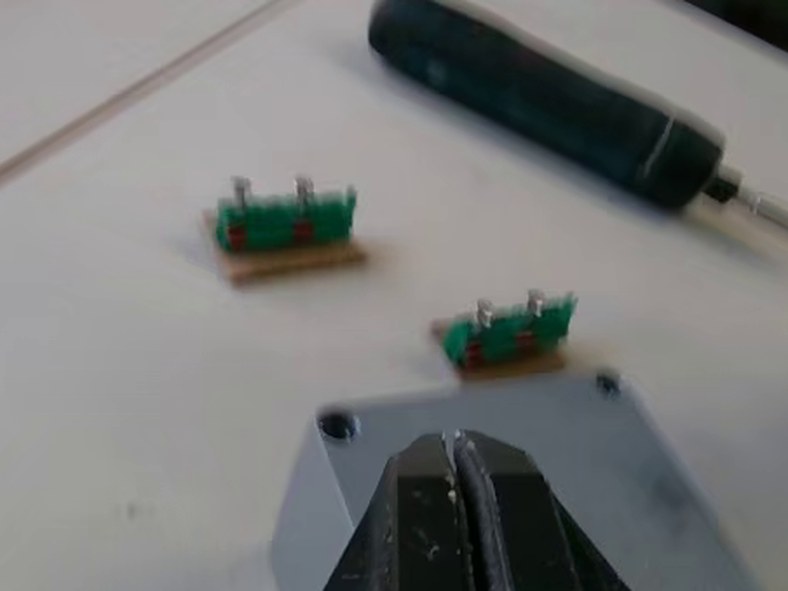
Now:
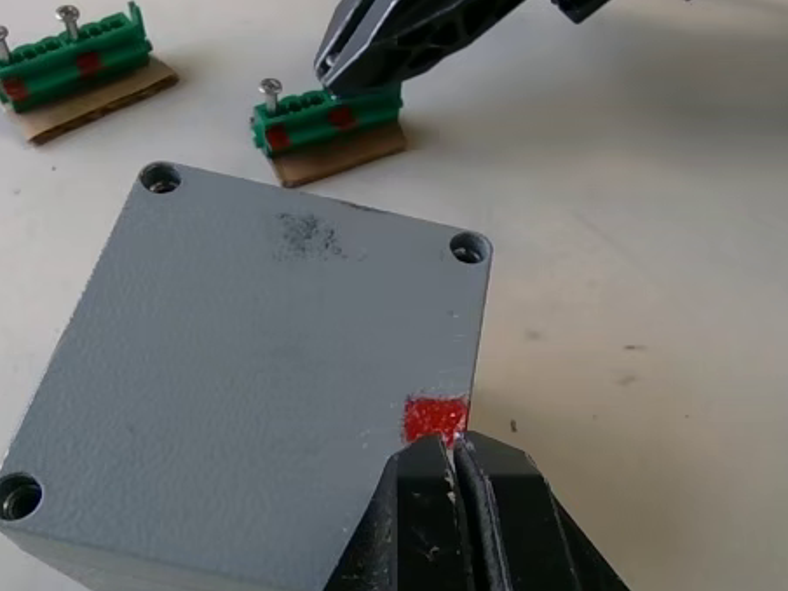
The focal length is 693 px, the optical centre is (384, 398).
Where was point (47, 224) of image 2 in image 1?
[232, 359]
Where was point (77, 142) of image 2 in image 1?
[271, 291]
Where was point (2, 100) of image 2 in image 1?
[216, 238]
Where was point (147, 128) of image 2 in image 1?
[334, 295]
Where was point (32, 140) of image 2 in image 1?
[230, 277]
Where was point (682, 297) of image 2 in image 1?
out of view
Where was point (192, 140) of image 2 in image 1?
[373, 317]
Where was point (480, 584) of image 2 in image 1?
on the gripper
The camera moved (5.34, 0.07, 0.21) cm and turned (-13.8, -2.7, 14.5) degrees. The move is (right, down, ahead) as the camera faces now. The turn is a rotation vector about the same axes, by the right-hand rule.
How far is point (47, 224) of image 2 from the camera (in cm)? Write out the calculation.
Match in image 1: (232, 359)
Lens distortion: small
Without the rotation = (232, 359) rotated by (13.8, 2.7, -14.5) degrees = (234, 226)
Parallax in x = 234 - 47 = 187 px
Pixels from centre = 234 - 384 = -150 px
Depth = (focal length * move right - pixels from centre * move ahead) / parallax = (693 * 5.34 - (-150) * 0.21) / 187 = (3700.62 - (-31.5)) / 187 = 3732.12 / 187 = 20.0 cm
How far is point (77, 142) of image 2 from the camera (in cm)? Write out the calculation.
Match in image 1: (271, 291)
Lens distortion: small
Without the rotation = (271, 291) rotated by (13.8, 2.7, -14.5) degrees = (252, 144)
Parallax in x = 252 - 77 = 175 px
Pixels from centre = 252 - 384 = -132 px
Depth = (focal length * move right - pixels from centre * move ahead) / parallax = (693 * 5.34 - (-132) * 0.21) / 175 = (3700.62 - (-27.72)) / 175 = 3728.34 / 175 = 21.3 cm
